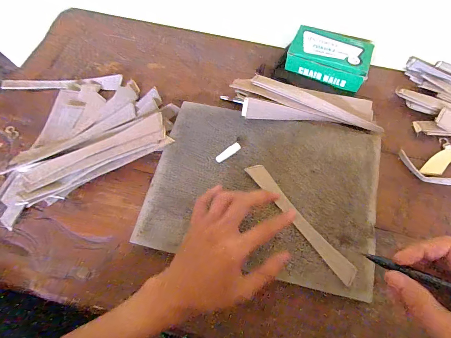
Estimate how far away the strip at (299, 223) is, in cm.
33.5
